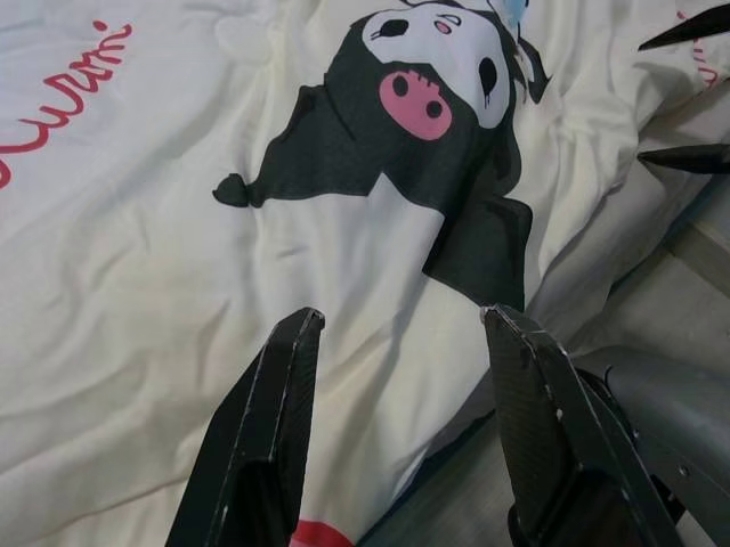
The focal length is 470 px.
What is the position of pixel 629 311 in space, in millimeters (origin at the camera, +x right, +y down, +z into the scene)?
(479, 64, 865)

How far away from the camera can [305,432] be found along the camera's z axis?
0.09 m

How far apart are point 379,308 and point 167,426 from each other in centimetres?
10.1

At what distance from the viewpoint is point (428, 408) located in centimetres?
21.1

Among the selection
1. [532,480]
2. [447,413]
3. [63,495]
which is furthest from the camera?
[447,413]

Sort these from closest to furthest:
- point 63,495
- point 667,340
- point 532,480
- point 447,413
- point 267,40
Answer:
1. point 532,480
2. point 63,495
3. point 447,413
4. point 267,40
5. point 667,340

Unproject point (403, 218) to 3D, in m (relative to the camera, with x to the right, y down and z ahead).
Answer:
(0.016, -0.029, 0.227)

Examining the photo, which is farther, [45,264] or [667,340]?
[667,340]

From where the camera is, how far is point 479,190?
0.854 feet

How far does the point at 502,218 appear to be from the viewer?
0.826ft

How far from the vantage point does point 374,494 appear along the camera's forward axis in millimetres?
194

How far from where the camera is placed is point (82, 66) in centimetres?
25.1

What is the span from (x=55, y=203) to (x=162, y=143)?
5.7cm

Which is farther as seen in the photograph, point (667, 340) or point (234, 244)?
point (667, 340)

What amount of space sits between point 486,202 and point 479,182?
14 mm

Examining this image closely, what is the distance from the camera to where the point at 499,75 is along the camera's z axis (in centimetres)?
26.7

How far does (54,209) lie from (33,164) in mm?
28

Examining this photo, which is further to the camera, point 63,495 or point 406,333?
point 406,333

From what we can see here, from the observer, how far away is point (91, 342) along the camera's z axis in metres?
0.19

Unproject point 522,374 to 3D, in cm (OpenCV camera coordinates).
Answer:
(2.8, 1.8, 8.7)

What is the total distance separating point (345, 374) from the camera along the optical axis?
0.20 m

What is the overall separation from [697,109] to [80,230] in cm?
42.8

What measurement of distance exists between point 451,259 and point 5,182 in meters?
0.21
